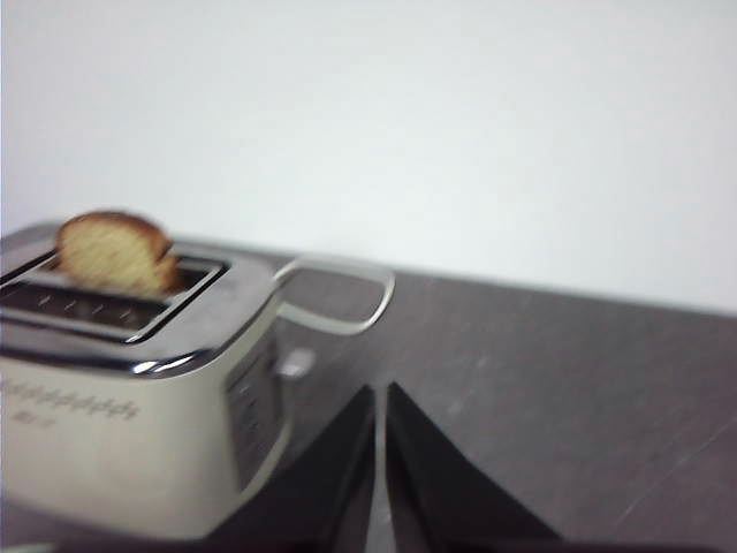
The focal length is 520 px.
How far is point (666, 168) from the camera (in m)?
0.643
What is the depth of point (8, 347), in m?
0.336
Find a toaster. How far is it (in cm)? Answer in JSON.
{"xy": [146, 406], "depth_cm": 32.5}
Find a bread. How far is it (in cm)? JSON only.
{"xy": [116, 250], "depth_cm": 41.0}
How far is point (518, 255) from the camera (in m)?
0.754
